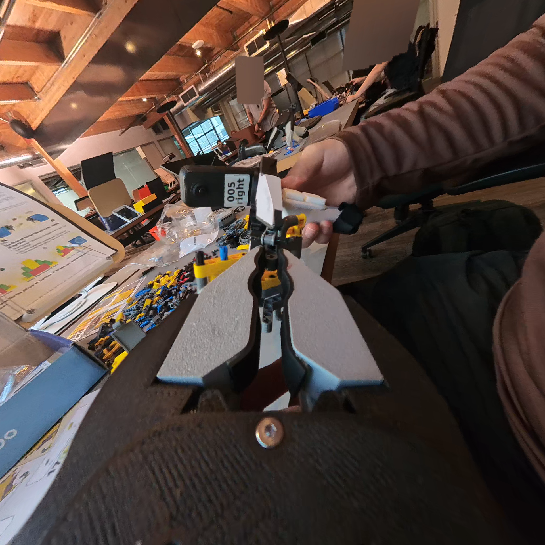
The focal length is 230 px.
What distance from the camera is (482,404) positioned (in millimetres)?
210

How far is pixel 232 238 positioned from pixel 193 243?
0.155m

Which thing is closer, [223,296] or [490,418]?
[223,296]

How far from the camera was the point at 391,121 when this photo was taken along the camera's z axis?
0.786 ft

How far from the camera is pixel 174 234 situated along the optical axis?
0.642m

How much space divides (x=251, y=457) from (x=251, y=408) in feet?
0.427

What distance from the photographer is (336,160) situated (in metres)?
0.243

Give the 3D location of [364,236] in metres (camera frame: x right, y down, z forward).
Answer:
(0.627, -0.244, 1.557)

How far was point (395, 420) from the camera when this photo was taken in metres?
0.055

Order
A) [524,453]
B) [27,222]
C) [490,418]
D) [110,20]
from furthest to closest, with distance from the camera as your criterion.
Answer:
[110,20] > [27,222] > [490,418] > [524,453]

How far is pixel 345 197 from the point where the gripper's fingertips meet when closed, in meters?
0.154

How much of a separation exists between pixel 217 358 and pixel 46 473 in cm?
27.1

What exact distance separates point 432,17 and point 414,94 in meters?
6.730

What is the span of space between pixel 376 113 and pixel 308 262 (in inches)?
47.04

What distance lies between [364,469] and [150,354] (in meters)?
0.063

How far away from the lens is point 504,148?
0.241 meters

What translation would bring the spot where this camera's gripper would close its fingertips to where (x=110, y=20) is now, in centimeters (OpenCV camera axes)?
(-241.5, -374.2, 325.8)

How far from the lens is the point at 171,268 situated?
1.799ft

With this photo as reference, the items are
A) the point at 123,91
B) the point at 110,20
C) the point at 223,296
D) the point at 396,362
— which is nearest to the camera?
the point at 396,362

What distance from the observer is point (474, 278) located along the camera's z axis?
0.935ft

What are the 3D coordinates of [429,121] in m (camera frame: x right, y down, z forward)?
(0.162, -0.155, 0.235)

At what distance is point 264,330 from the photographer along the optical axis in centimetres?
15.7

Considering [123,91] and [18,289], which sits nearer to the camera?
[18,289]

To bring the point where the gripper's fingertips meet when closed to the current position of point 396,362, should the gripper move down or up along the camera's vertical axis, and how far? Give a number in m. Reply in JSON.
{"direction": "down", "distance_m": 0.042}

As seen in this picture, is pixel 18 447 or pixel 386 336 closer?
pixel 386 336

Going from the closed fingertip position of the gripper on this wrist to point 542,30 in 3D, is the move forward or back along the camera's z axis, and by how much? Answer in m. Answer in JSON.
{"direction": "forward", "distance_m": 0.059}

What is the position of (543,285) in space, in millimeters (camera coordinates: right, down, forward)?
(192, 10, 163)
